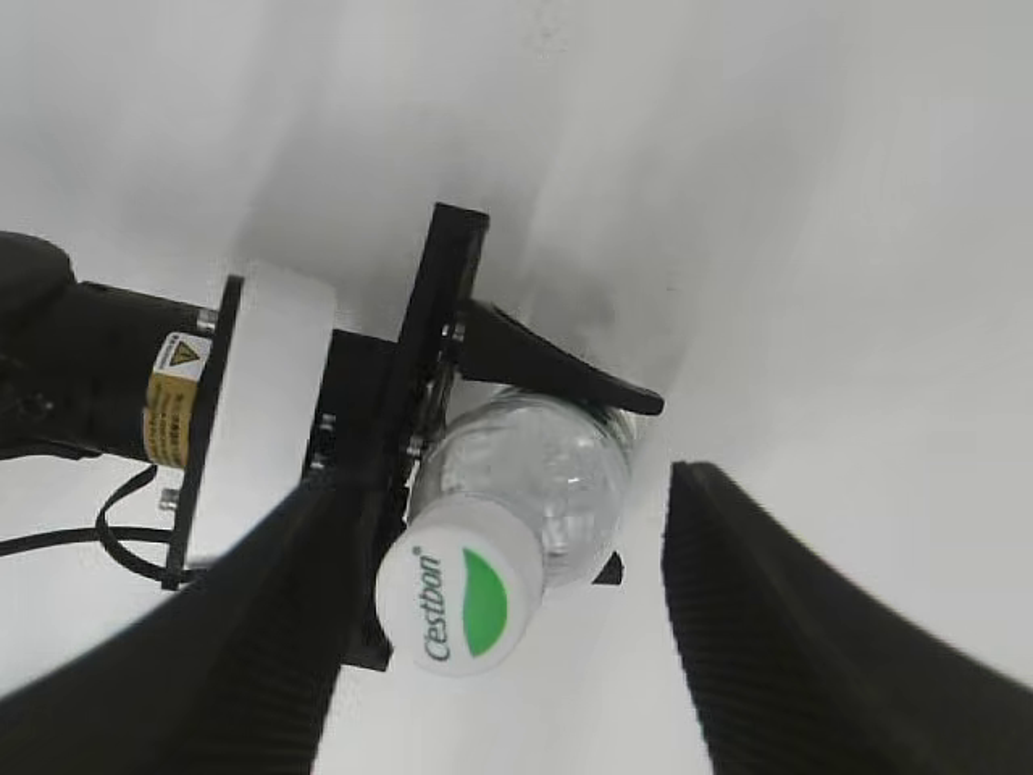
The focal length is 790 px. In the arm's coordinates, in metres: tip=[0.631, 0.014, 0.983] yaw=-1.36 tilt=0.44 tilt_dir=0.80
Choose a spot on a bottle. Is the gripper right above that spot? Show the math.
Bottle: at (541, 469)
Going straight down, the gripper lands at: (606, 414)
Offset right in the image ≈ -0.012 m
Offset up in the image ≈ -0.010 m
Image right, in the arm's axes = (cos(yaw), sin(yaw)) = (cos(-1.36), sin(-1.36)) = (0.209, -0.978)
Image up, in the arm's axes = (-sin(yaw), cos(yaw)) = (0.978, 0.209)
Move = offset right · image right + offset up · image up = -0.012 · (0.209, -0.978) + (-0.010) · (0.978, 0.209) = (-0.012, 0.010) m
New position = tip + move = (0.631, 0.014) + (-0.012, 0.010) = (0.619, 0.024) m
Distance to move = √((-0.012)² + 0.010²) = 0.016 m
Lined up (within 0.02 m)? 0.016 < 0.02, so yes
